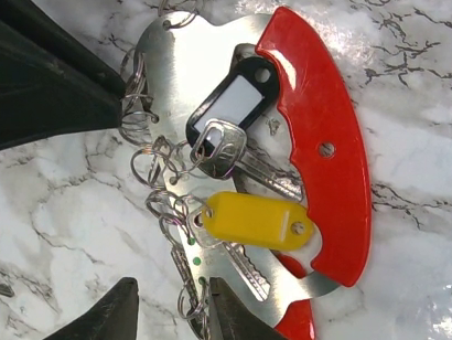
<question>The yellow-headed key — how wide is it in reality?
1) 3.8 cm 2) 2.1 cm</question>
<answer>2</answer>
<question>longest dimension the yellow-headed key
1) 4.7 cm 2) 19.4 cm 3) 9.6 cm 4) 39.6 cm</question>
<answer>1</answer>
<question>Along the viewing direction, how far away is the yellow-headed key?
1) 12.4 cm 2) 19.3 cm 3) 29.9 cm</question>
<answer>2</answer>
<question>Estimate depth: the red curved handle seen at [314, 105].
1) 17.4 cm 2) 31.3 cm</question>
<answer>1</answer>
